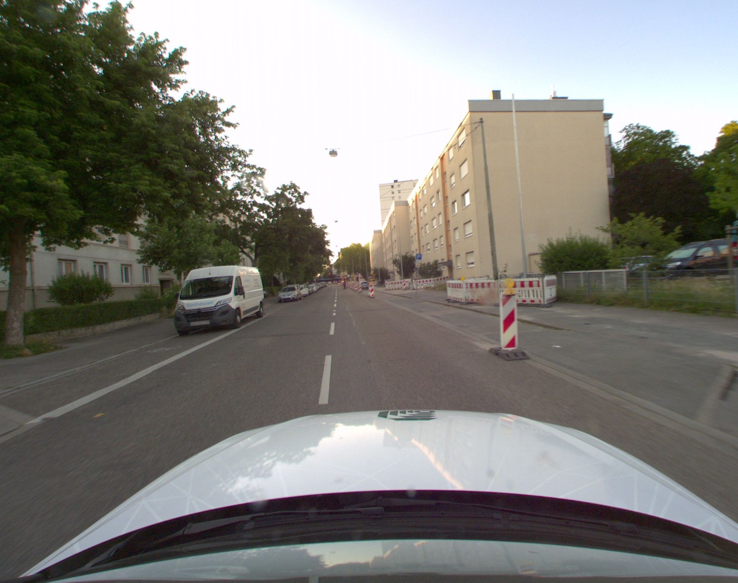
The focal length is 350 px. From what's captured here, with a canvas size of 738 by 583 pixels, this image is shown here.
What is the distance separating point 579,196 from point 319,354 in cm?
3029

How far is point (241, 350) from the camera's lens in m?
8.69

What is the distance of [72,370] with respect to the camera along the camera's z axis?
8310 millimetres

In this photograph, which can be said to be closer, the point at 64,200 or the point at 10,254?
the point at 64,200

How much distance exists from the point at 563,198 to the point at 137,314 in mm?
31504

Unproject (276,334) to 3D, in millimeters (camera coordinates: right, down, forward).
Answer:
(-2760, 1272, 11095)

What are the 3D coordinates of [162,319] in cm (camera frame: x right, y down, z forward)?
(-1100, 147, 2017)

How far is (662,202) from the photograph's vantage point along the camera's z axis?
82.4ft

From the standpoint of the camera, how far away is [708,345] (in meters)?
5.43

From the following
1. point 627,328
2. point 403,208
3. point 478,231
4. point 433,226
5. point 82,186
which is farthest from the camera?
point 403,208

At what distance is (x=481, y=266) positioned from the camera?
28.8 metres

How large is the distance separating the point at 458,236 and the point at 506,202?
23.3ft

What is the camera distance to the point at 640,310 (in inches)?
384

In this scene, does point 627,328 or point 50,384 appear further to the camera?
point 627,328

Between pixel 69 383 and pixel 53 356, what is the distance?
15.9 ft

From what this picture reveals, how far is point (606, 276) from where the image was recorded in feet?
42.4

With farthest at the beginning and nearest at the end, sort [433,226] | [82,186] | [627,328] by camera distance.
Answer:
[433,226] → [82,186] → [627,328]

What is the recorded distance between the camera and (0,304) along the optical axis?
21.2 meters

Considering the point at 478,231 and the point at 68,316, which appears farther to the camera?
the point at 478,231

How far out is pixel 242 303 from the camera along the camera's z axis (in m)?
13.7

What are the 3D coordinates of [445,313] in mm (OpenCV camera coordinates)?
(3156, 885, 13978)

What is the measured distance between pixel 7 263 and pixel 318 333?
953cm

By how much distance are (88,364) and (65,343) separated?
5.46 meters
